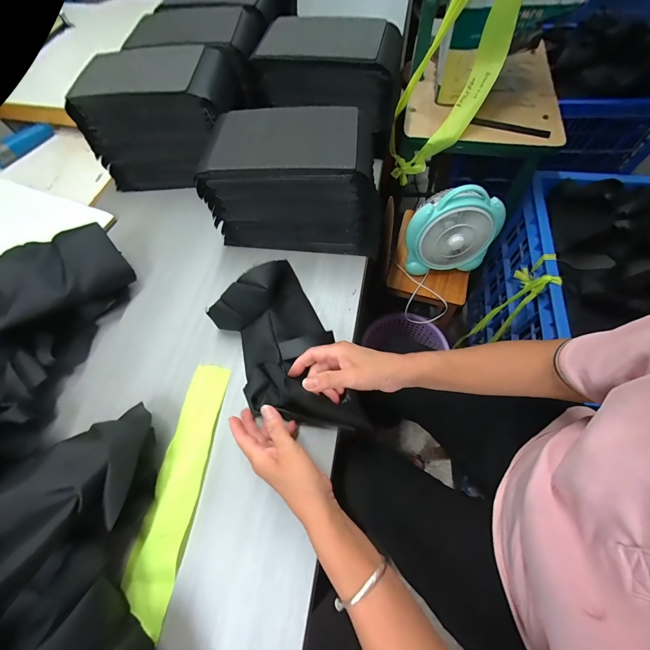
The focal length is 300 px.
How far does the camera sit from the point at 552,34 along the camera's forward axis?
3.533 ft

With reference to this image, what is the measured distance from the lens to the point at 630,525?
0.211 metres

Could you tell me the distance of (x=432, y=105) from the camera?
0.703 metres

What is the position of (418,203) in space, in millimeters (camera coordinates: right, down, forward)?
(444, -579, 1410)

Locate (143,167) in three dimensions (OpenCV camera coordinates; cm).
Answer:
(-37.4, -32.3, 60.9)

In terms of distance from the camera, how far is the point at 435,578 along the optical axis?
16.18 inches

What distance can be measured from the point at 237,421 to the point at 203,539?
0.463 ft

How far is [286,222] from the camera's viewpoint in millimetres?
499

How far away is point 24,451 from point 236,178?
0.463m

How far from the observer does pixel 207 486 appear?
387mm

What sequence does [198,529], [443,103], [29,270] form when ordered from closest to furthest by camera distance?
[198,529] → [29,270] → [443,103]

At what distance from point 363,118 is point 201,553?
0.670m

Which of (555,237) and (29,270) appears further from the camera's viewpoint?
(555,237)

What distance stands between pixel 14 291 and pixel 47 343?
8.4 centimetres

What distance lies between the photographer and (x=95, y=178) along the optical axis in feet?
2.233

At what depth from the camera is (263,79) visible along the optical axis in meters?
0.576

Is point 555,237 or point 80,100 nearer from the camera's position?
point 80,100

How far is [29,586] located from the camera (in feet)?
1.093

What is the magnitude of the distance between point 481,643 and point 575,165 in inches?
67.44

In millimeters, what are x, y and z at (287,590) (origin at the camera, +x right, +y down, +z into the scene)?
(-45, 311, 348)

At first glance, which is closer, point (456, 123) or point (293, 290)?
point (293, 290)

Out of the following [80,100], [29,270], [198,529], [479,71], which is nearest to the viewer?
[198,529]

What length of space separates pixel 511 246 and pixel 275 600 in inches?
38.02
